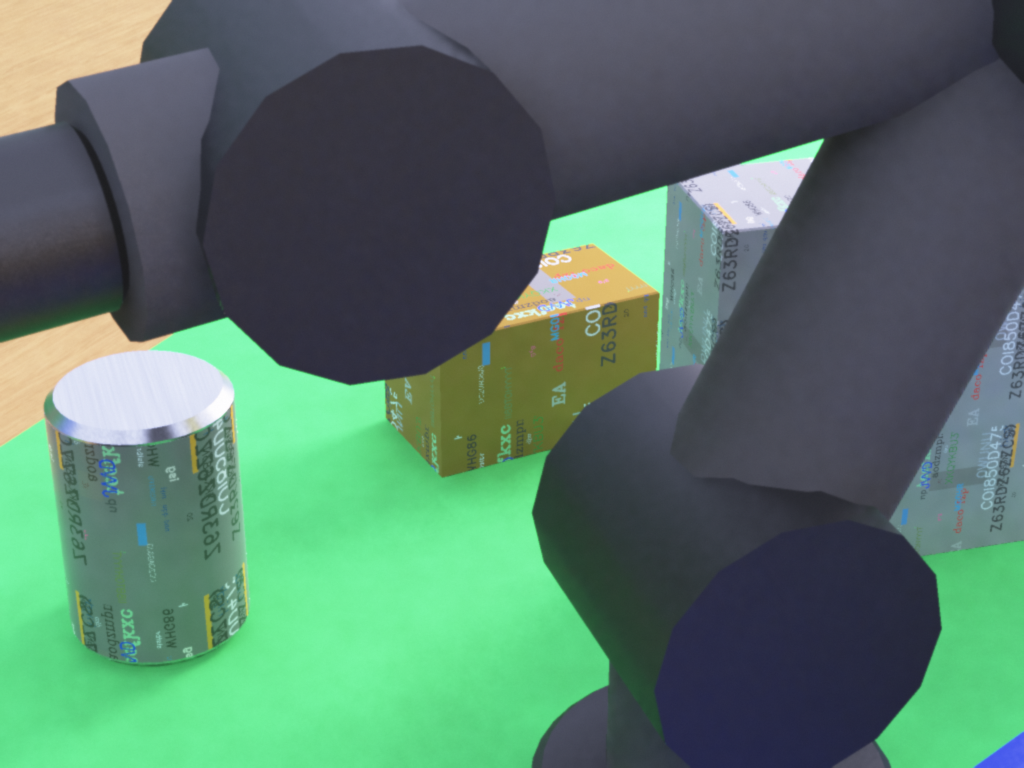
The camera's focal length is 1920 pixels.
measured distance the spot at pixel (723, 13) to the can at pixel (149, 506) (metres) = 0.328
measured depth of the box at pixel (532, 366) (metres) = 0.906
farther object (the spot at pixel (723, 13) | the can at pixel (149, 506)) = can at pixel (149, 506)
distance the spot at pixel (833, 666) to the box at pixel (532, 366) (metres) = 0.341
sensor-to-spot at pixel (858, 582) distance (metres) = 0.579
